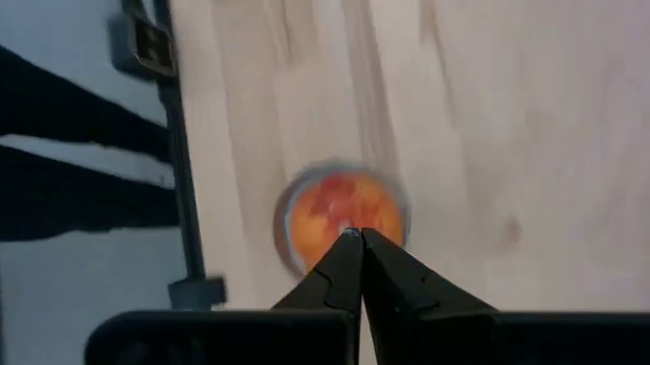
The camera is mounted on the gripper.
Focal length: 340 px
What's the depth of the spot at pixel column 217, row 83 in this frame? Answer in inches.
12.2 in
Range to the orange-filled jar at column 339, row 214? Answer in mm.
192 mm
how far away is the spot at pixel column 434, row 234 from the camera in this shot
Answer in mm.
260 mm
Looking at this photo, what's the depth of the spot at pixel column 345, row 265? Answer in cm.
7.6 cm
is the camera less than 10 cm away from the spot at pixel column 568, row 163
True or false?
false
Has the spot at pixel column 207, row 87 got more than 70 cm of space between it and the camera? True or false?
false
